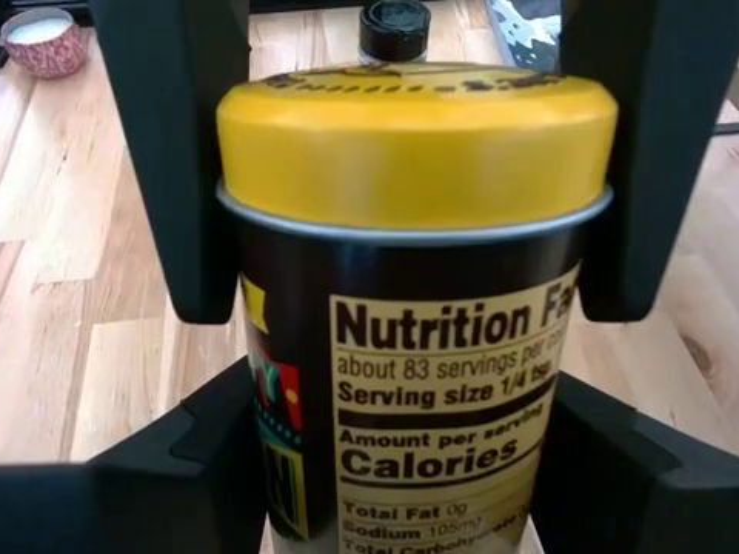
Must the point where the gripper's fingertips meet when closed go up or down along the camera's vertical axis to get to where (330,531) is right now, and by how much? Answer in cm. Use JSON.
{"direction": "down", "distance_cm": 1.7}

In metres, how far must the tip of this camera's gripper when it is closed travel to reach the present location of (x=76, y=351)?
0.254

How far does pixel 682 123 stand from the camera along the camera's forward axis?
58 mm

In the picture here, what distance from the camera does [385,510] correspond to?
0.218 ft

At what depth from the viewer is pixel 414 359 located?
5.7cm

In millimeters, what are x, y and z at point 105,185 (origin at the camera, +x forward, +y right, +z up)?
(363, -197, 68)

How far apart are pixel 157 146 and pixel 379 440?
0.045m

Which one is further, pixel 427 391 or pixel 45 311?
pixel 45 311

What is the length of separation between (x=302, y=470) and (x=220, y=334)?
0.242 meters

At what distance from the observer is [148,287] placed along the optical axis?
0.314 meters

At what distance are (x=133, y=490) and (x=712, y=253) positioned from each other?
15.60 inches

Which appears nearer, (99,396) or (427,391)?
(427,391)

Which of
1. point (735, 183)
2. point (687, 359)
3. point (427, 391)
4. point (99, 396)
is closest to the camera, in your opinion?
point (427, 391)

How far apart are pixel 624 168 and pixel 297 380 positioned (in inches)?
1.85

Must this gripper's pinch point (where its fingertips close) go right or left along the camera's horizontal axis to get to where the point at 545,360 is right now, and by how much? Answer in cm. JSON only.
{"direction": "right", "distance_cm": 1.7}

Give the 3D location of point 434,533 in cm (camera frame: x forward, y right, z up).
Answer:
(6.8, 0.9, -3.5)

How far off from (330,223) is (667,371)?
0.307 meters

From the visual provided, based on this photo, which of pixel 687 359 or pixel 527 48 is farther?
pixel 527 48

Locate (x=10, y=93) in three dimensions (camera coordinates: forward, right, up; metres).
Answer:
(0.421, -0.316, 0.161)

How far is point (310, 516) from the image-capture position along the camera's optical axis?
72mm

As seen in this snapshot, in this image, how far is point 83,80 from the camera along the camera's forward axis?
43.4 cm

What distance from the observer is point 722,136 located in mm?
416

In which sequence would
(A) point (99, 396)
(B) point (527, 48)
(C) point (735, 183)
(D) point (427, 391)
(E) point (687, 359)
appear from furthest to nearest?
(B) point (527, 48) > (C) point (735, 183) > (E) point (687, 359) > (A) point (99, 396) > (D) point (427, 391)

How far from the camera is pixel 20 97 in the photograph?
1.375 ft

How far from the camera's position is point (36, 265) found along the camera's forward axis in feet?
1.050

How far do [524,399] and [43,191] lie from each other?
1.314 feet

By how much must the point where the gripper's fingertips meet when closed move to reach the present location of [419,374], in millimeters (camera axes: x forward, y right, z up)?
(-52, 0, 8)
